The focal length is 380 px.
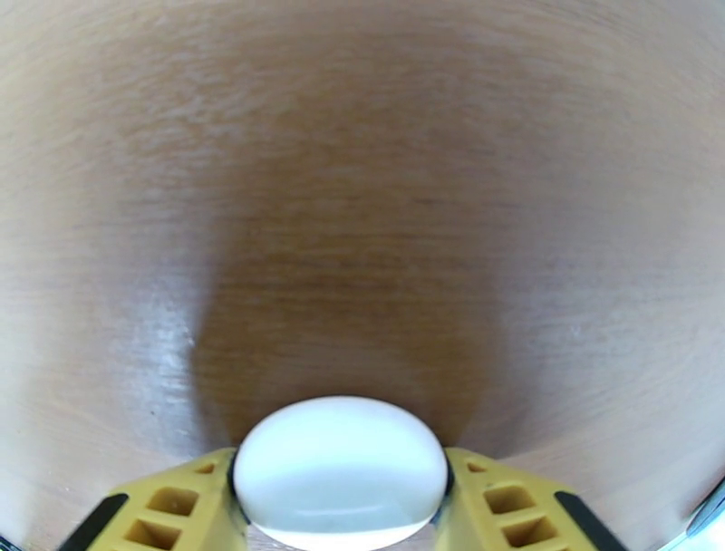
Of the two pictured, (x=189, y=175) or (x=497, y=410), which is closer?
(x=189, y=175)

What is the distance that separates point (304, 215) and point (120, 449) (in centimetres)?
9.4

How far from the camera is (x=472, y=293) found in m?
0.072

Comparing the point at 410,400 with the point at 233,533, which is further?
the point at 410,400

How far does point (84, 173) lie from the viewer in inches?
2.41

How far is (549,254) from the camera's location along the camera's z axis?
0.069 meters

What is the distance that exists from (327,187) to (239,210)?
16mm

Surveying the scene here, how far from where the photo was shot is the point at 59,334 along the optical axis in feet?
0.251

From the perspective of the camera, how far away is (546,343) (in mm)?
77

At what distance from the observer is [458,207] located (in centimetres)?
6.6

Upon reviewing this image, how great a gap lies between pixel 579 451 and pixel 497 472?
51 mm

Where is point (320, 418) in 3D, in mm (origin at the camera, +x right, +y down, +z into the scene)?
(-5, 26, 68)

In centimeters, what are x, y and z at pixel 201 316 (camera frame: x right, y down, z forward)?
(-3.0, 0.8, 7.4)

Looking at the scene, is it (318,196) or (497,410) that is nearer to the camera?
(318,196)

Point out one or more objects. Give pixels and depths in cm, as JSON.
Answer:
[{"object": "round white charging case", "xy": [340, 471], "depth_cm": 6.4}]

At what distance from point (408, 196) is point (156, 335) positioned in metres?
0.060

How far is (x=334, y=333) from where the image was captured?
0.075 meters

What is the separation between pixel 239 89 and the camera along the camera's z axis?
57mm
